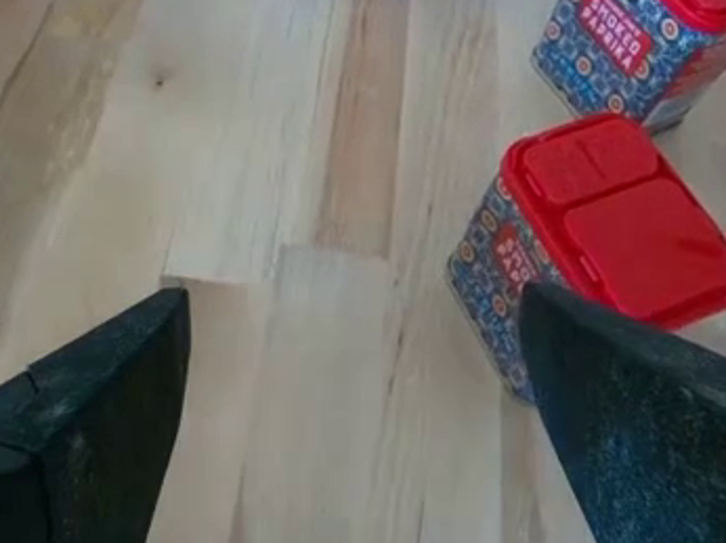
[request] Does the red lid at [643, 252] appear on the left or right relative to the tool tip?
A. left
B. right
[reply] B. right
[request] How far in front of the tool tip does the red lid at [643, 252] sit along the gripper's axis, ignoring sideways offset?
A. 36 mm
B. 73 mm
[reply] B. 73 mm
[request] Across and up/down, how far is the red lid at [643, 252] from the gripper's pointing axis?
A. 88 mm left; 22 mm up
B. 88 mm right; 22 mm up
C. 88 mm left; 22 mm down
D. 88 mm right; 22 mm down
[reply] D. 88 mm right; 22 mm down
